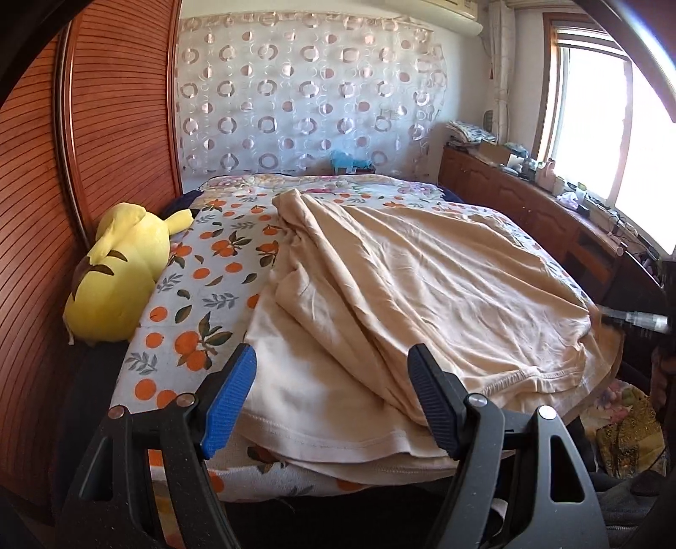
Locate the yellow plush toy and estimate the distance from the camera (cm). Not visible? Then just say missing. <118, 275>, 40.5 cm
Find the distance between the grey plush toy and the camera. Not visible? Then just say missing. missing
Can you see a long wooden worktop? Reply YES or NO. YES
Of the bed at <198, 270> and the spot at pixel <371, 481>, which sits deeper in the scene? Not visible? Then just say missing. The bed at <198, 270>
